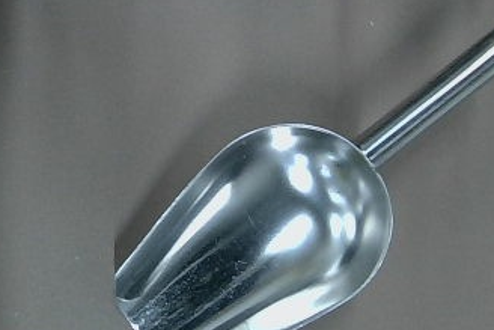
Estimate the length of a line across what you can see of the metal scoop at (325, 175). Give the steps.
True span ≈ 8.2 cm
Opposite edges: (298, 124), (377, 271)
Apparent span = √((377 - 298)² + (271 - 124)²) = 167 px
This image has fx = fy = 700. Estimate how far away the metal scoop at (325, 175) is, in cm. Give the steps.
Distance from the camera = focal length × true span / apparent span = 700 × 8.2 / 167 = 34.4 cm
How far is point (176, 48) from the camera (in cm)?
36.3
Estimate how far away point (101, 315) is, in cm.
36.9
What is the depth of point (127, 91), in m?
0.363
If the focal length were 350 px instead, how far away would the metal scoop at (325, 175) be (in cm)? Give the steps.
Distance from the camera = focal length × true span / apparent span = 350 × 8.2 / 167 = 17.2 cm
